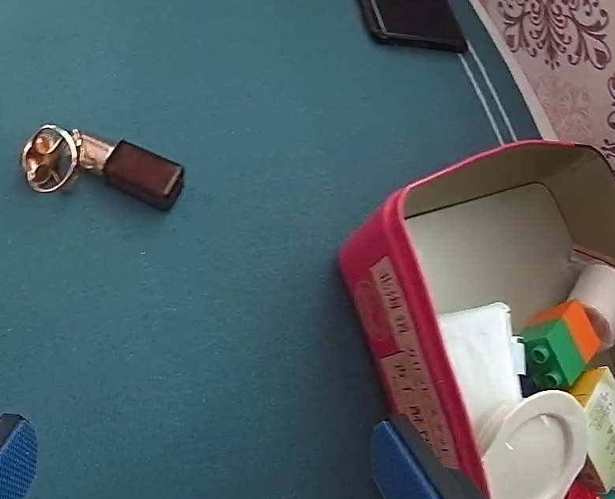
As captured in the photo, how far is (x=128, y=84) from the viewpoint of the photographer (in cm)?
23.9

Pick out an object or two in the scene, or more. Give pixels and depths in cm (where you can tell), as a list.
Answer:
- gold ring (100, 161)
- red tin box (381, 306): 20.5 cm

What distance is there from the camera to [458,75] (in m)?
0.30

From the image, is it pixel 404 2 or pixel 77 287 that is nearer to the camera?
pixel 77 287

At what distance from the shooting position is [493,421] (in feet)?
0.58

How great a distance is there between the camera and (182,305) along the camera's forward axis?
20.9cm

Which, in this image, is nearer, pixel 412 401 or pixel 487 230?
pixel 412 401

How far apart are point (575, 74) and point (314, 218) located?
21.3cm

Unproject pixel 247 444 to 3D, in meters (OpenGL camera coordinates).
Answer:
(-0.024, -0.084, -0.196)

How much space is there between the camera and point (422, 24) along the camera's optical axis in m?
0.30

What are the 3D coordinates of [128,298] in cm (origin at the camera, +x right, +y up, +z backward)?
(-7.9, -2.1, -20.4)

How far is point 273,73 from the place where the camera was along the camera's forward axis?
0.858 feet

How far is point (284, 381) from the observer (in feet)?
0.69

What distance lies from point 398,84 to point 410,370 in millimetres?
173

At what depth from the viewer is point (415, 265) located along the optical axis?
0.17 meters

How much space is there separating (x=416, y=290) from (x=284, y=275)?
0.230ft

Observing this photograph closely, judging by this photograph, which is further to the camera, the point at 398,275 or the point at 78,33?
the point at 78,33
